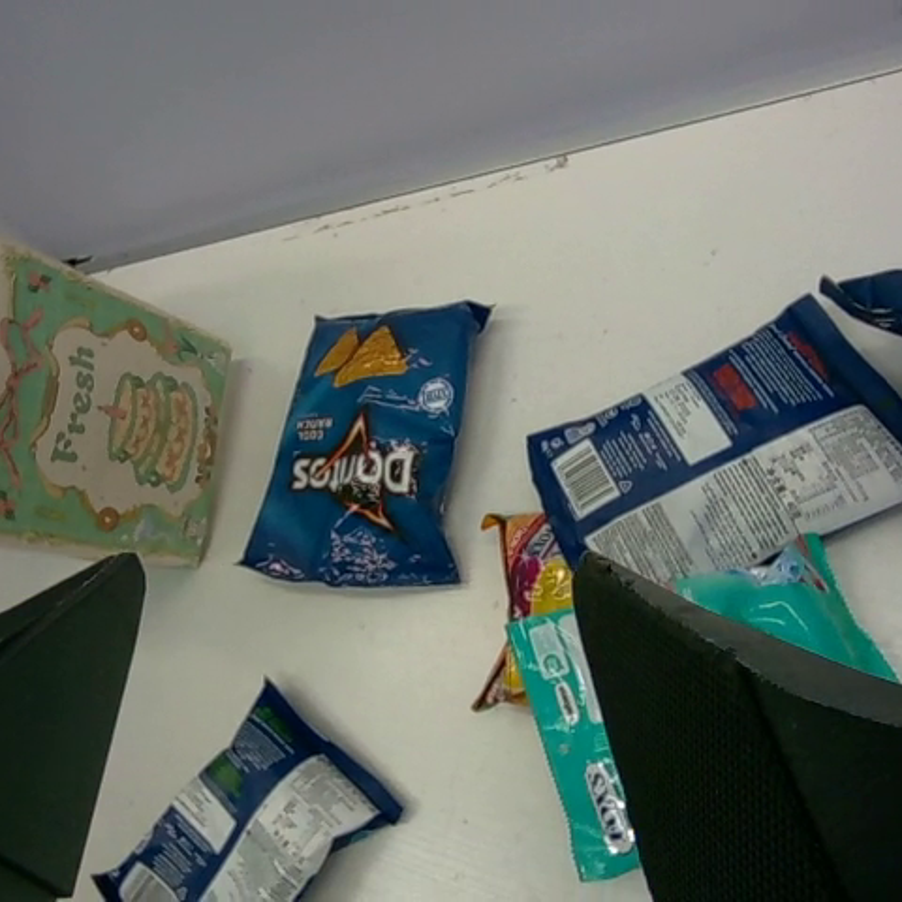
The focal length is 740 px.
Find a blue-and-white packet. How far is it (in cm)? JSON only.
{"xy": [731, 453], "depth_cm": 39.6}
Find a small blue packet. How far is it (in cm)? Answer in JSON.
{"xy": [252, 808], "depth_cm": 46.7}
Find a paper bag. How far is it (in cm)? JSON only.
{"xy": [62, 425], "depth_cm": 52.3}
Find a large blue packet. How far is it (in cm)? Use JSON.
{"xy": [374, 453], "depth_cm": 52.0}
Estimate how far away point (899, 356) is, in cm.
40.7
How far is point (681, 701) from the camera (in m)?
0.099
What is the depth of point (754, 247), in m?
0.475
